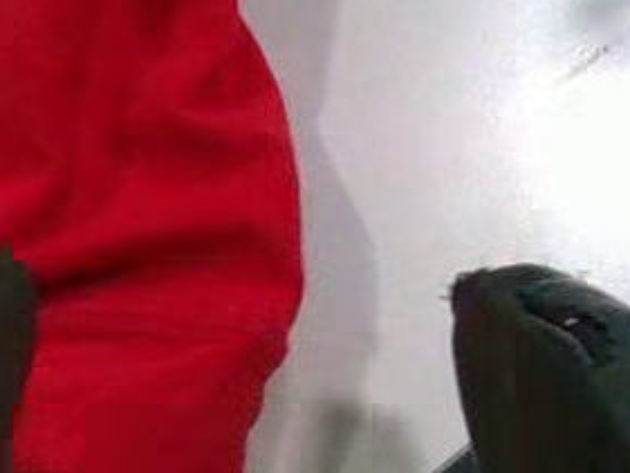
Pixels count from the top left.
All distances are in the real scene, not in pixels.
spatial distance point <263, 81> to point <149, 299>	2.0 in
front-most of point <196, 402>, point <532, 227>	Point <196, 402>
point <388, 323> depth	6.0 in
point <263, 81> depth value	6.9 in
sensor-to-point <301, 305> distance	6.1 in
